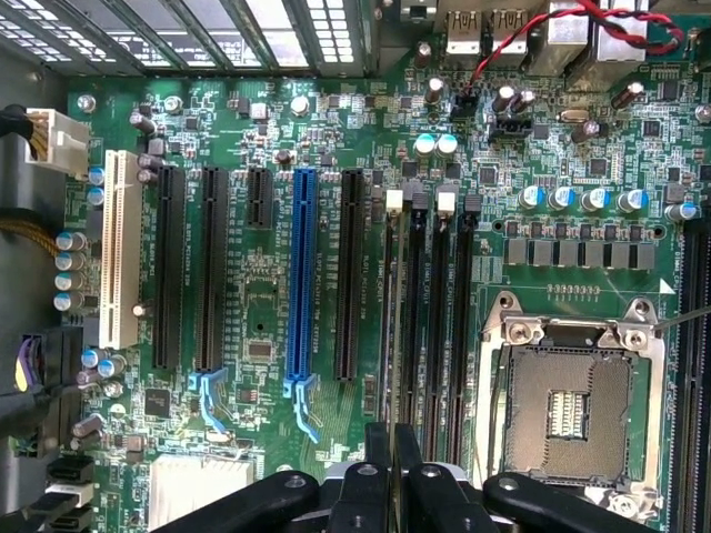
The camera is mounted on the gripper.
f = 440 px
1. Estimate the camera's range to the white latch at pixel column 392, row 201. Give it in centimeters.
17.4 centimeters
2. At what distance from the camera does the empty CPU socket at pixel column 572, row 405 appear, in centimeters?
18.6 centimeters
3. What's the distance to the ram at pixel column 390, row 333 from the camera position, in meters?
0.191 meters
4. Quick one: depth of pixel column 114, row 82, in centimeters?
20.1 centimeters
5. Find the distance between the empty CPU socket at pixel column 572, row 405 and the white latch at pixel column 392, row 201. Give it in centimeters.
11.7 centimeters
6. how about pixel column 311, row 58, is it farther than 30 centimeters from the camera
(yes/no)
no
